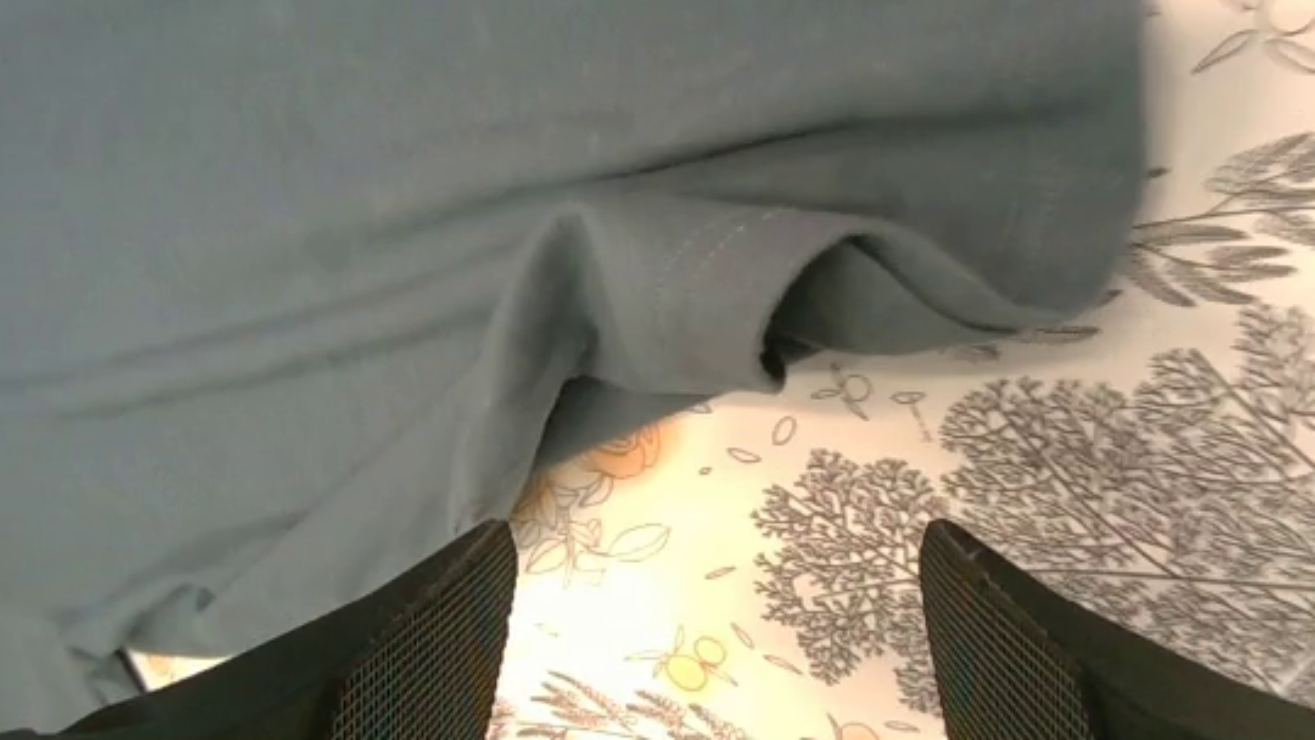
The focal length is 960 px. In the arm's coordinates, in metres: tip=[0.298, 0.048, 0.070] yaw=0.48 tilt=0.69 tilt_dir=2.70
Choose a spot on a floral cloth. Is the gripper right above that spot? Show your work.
Floral cloth: at (1245, 461)
Where the gripper would land: (849, 423)
Error right in the image ≈ 0.073 m
Error up in the image ≈ 0.005 m (measured parallel to the ground, though from here the point appears below the landing spot)
Image right, in the arm's axes = (cos(yaw), sin(yaw)) = (cos(0.48), sin(0.48)) = (0.887, 0.462)
Image up, in the arm's axes = (-sin(yaw), cos(yaw)) = (-0.462, 0.887)
Move = error right * image right + error up * image up = 0.073 * (0.887, 0.462) + 0.005 * (-0.462, 0.887) = (0.062, 0.038) m
New position = tip + move = (0.298, 0.048) + (0.062, 0.038) = (0.360, 0.086) m
Length of the move = sqrt(0.062^2 + 0.038^2) = 0.073 m
Lined up (within 0.02 m)? 0.073 >= 0.02, so no
